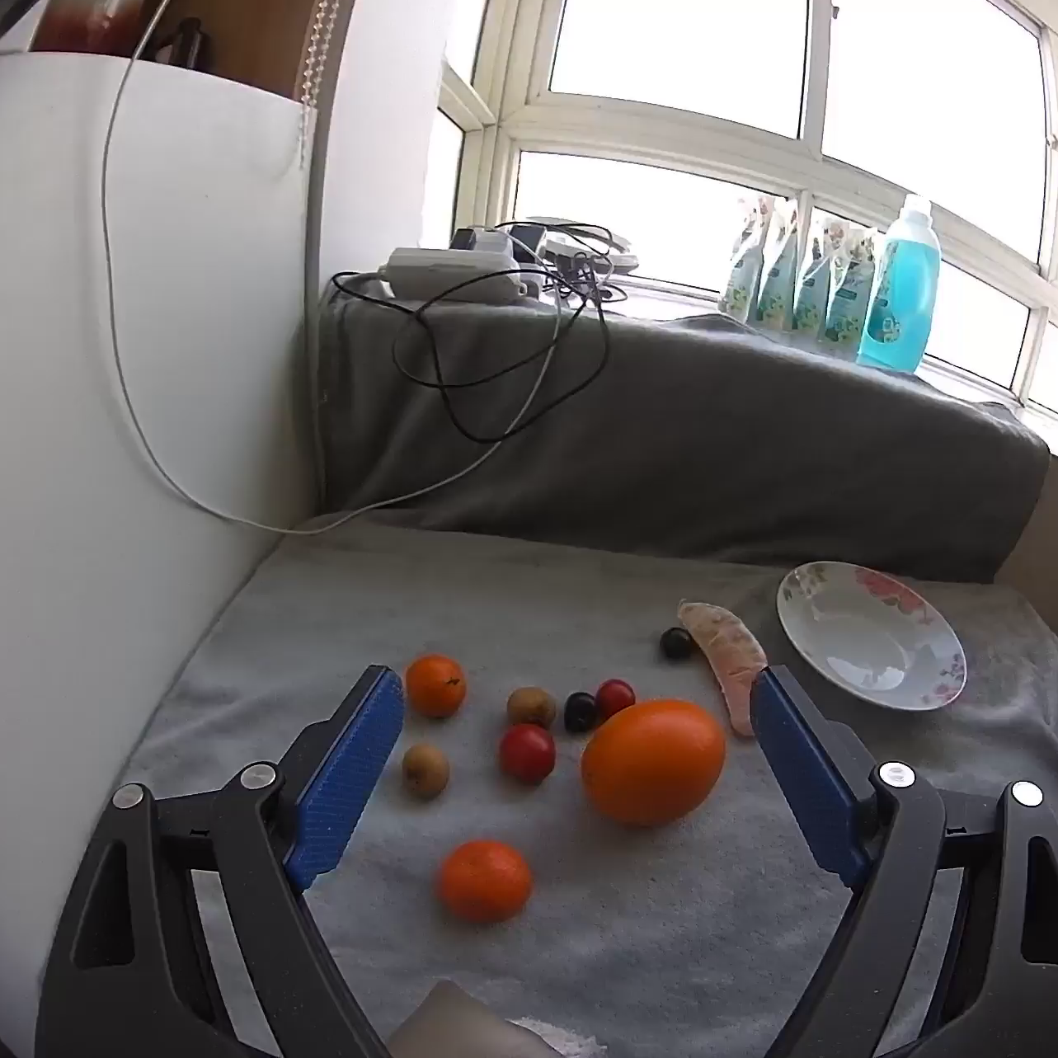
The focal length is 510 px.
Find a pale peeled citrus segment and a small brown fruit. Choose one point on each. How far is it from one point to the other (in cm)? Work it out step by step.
Pale peeled citrus segment: pixel (728, 655), depth ≈ 33.1 cm
Small brown fruit: pixel (533, 706), depth ≈ 27.5 cm
Difference across the image ≈ 12.9 cm
Depth difference = 33.1 − 27.5 = 5.6 cm
Total distance = √(difference across the image² + depth difference²) = √(12.9² + 5.6²) = 14.1 cm
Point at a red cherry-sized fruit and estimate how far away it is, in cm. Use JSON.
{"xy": [526, 754], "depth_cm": 24.6}
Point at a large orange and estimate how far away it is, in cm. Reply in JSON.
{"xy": [654, 762], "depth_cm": 21.2}
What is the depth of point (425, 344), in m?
0.391
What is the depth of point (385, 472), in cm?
45.4
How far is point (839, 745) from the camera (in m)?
0.077
